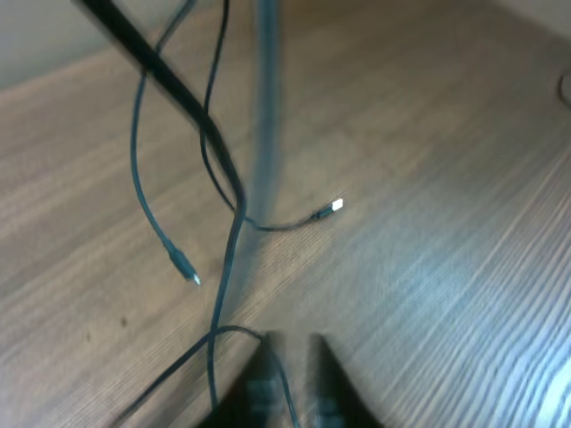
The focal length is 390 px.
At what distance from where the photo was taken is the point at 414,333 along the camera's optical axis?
0.333m

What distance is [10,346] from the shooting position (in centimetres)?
29.9

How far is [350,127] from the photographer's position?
0.463 meters

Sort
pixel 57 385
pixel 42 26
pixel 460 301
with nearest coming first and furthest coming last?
pixel 57 385 < pixel 460 301 < pixel 42 26

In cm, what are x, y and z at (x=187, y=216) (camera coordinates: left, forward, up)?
(9.4, 37.5, -0.3)

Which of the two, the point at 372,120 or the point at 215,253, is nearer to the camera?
the point at 215,253

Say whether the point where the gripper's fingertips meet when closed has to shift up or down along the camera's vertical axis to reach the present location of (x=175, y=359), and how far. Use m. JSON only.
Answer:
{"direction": "down", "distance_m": 0.080}

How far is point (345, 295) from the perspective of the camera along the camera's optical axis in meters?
0.347

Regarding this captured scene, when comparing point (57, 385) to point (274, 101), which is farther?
point (274, 101)

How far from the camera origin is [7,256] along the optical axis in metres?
0.337

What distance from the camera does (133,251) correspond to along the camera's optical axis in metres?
0.351

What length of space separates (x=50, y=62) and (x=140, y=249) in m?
0.287

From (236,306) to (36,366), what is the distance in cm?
15.4

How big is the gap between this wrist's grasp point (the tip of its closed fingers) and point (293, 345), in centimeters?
23.6

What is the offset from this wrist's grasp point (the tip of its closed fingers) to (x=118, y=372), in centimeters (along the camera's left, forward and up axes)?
(12.9, 20.1, -8.7)

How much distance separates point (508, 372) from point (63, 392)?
357mm

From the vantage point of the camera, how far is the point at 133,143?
41.7 centimetres

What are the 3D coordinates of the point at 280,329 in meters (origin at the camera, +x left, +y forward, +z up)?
(0.004, 0.325, -0.098)

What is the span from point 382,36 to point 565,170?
1.035 ft

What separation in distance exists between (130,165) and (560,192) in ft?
1.601

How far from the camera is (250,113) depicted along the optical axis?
0.458m

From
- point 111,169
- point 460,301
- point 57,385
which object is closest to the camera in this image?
point 57,385

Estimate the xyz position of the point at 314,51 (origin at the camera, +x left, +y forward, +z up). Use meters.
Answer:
(-0.041, 0.538, 0.227)

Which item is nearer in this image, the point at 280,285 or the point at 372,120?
the point at 280,285

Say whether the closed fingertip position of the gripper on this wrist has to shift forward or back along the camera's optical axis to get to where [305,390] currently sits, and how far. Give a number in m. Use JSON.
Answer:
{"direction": "forward", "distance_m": 0.206}

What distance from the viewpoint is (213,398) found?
6.2 centimetres

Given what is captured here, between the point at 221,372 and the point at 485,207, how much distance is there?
419 millimetres
